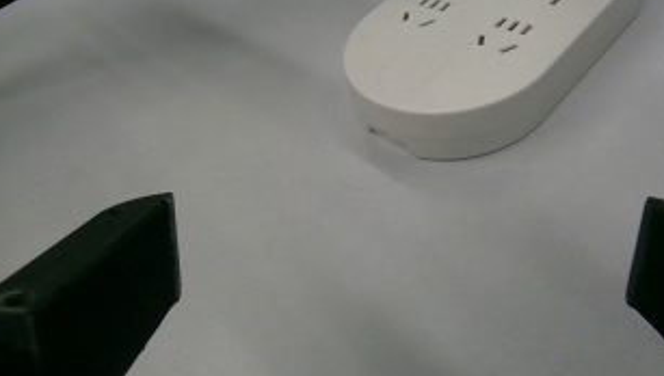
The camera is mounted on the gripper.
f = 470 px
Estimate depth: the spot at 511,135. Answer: 0.196 m.
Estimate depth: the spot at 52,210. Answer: 0.267 m.
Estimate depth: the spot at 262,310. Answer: 0.192 m.
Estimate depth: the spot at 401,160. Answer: 0.216 m.
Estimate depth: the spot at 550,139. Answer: 0.199 m.
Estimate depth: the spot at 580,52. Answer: 0.197 m.
